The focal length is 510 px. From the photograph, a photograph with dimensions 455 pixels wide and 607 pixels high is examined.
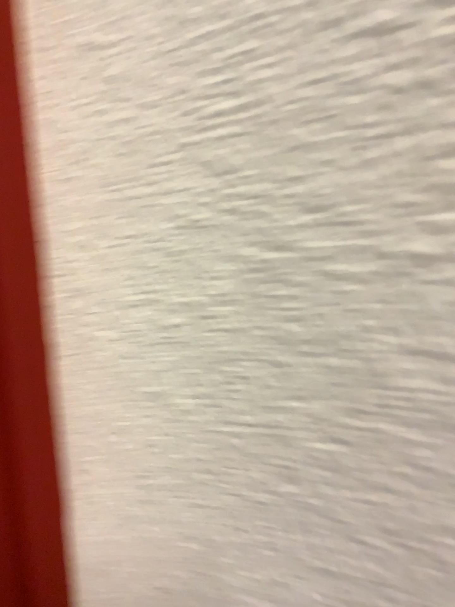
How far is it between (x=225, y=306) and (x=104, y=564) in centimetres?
18

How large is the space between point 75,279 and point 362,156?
0.18 meters

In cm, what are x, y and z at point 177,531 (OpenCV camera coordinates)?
(-2, 11, 25)

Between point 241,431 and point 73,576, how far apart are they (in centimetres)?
20

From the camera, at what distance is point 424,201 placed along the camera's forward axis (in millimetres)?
179

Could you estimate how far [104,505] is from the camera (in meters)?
0.31

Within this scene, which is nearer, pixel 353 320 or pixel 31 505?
pixel 353 320

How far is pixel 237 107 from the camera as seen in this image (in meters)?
0.20

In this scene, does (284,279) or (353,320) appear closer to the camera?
(353,320)

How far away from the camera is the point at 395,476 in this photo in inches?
6.5

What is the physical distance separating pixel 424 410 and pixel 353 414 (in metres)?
0.02

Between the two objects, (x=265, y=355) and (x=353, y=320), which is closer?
(x=353, y=320)

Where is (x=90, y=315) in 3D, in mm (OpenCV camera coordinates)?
(-76, 10, 284)

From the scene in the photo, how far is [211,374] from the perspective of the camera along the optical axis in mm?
223

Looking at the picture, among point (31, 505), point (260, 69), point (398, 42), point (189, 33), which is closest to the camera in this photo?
point (398, 42)

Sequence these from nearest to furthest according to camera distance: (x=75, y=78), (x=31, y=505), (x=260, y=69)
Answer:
1. (x=260, y=69)
2. (x=75, y=78)
3. (x=31, y=505)

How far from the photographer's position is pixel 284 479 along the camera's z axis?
196 mm

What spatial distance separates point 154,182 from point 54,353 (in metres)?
0.15

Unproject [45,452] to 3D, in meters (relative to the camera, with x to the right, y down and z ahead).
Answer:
(-0.13, 0.11, 0.35)

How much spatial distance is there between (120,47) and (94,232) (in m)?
0.09

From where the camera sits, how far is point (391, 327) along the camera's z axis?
0.18m

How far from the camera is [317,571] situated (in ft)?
0.55

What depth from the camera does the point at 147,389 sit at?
262 mm
